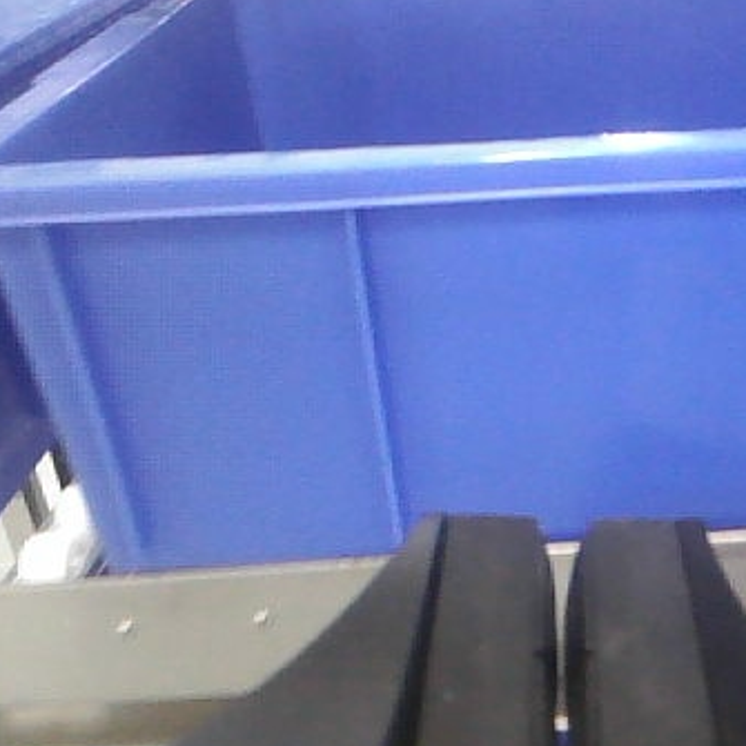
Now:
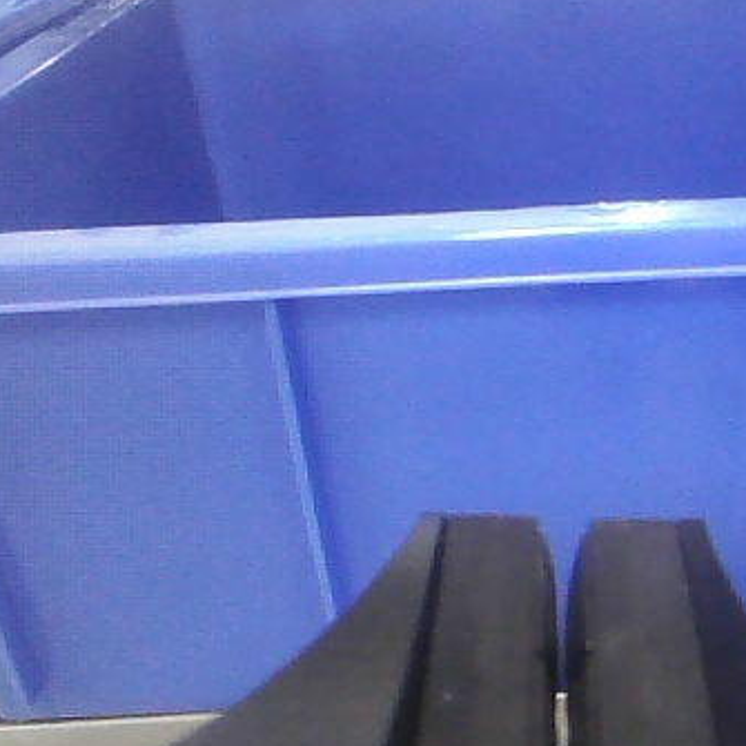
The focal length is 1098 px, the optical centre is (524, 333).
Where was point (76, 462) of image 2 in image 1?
[190, 342]
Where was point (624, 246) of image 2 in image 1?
[621, 163]
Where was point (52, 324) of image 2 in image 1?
[178, 228]
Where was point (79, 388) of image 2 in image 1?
[195, 281]
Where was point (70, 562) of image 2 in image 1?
[180, 428]
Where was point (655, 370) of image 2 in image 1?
[646, 268]
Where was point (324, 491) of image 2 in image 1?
[383, 368]
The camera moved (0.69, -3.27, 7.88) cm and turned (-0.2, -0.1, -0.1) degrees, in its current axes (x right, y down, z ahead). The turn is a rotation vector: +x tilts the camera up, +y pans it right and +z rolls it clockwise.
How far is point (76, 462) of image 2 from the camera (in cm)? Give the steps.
Same point in image 1: (190, 342)
Lens distortion: small
Without the rotation = (190, 342) rotated by (0.2, 0.1, 0.1) degrees = (192, 338)
Shift in y = 338 - 462 = -124 px
Pixels from centre = 338 - 333 = 5 px
Depth = (focal length · move down - pixels from centre · move ahead) / shift = (1098 · (-3.27) - 5 · 7.88) / (-124) = (-3590.46 - 39.4) / (-124) = -3629.86 / (-124) = 29.3 cm
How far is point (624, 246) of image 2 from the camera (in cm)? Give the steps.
Same point in image 1: (621, 163)
Lens distortion: small
Without the rotation = (621, 163) rotated by (0.2, 0.1, 0.1) degrees = (623, 159)
Shift in y = 159 - 246 = -87 px
Pixels from centre = 159 - 333 = -174 px
Depth = (focal length · move down - pixels from centre · move ahead) / shift = (1098 · (-3.27) - (-174) · 7.88) / (-87) = (-3590.46 - (-1371.12)) / (-87) = -2219.34 / (-87) = 25.5 cm
